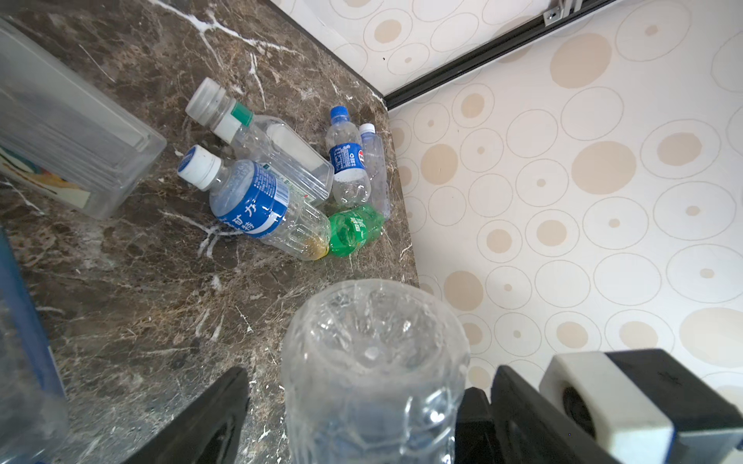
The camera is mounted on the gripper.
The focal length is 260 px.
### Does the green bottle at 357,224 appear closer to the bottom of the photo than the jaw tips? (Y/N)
N

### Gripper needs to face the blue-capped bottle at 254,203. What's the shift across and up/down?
left 103 mm / up 2 mm

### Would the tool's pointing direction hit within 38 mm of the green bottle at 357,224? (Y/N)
N

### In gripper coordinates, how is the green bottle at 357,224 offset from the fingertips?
left 12 mm / down 74 mm / forward 284 mm

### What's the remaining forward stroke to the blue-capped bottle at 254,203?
166 mm

